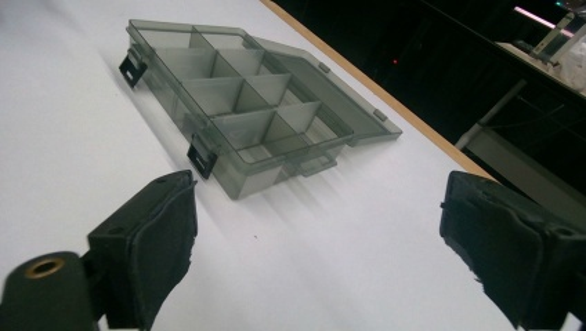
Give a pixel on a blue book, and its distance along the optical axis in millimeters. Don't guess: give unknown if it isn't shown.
unknown
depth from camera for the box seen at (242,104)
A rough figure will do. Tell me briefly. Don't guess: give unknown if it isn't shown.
285 mm or so.
